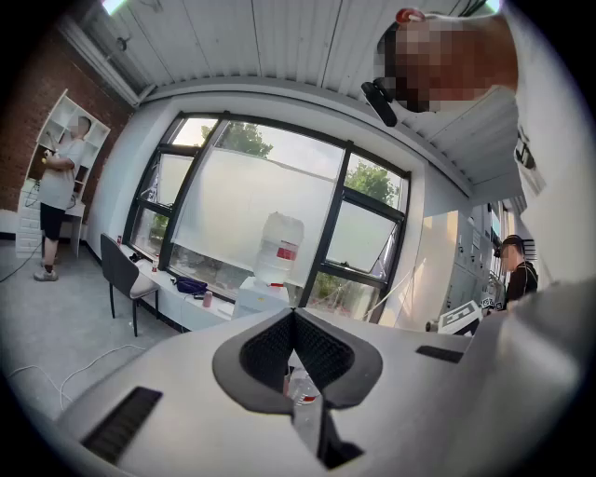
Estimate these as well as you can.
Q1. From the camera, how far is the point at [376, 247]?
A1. Around 1.50 m.

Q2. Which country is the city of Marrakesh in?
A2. Morocco.

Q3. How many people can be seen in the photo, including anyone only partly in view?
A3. There are three people in view.

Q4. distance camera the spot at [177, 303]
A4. I'd estimate 1.01 m.

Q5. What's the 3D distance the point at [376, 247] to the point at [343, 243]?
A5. About 0.43 m.

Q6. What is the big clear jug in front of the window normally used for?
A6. It is normally used to hold and supply drinking water.

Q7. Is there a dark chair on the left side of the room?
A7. Yes, there is.

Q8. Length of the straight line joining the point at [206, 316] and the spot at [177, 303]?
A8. They're about 0.33 m apart.

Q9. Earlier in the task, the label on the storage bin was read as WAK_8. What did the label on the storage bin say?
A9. The label on the storage bin said WAK_8.

